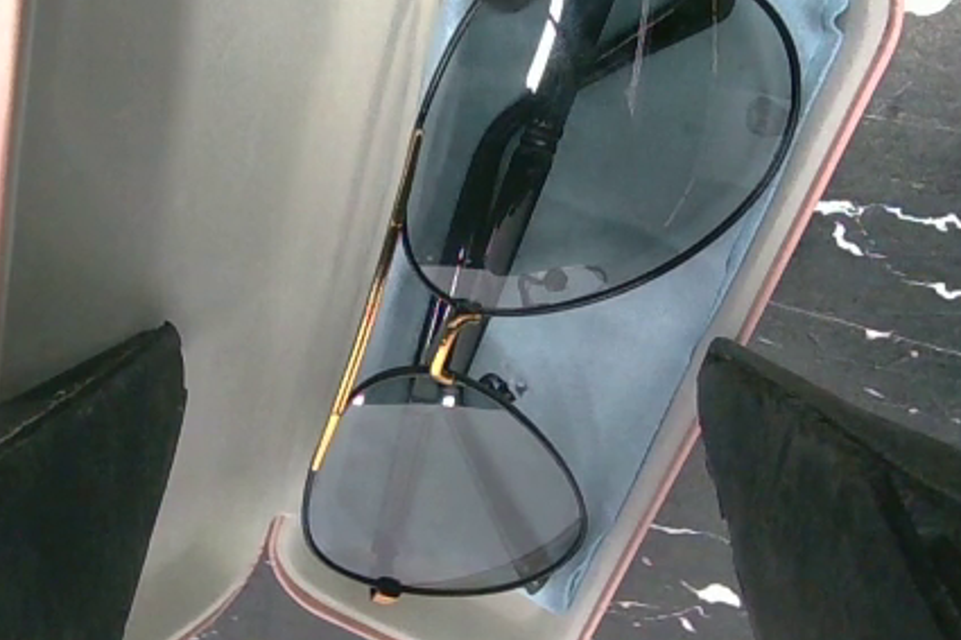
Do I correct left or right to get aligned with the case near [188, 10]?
left
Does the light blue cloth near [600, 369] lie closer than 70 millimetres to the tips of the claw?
yep
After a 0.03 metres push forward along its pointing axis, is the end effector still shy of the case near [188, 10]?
nope
